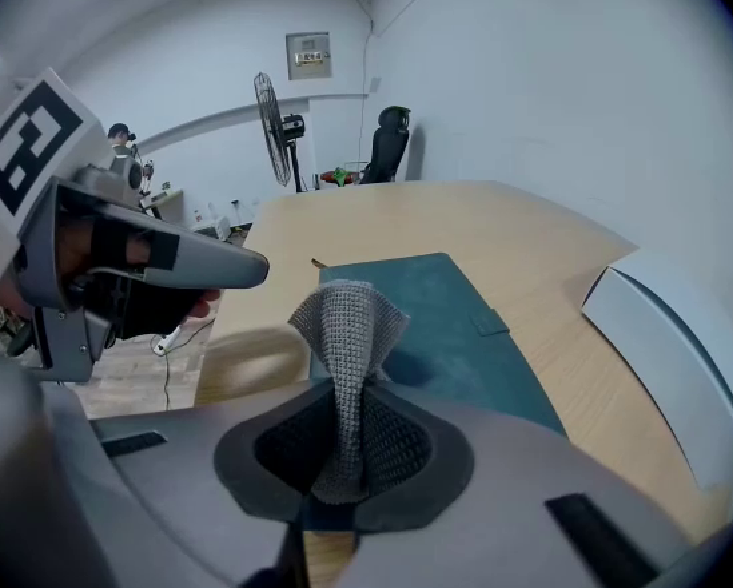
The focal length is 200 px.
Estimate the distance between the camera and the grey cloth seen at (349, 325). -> About 101mm.
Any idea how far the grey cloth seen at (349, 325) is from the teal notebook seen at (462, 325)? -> It's about 93mm.
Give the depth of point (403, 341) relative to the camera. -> Roughly 141mm from the viewpoint.
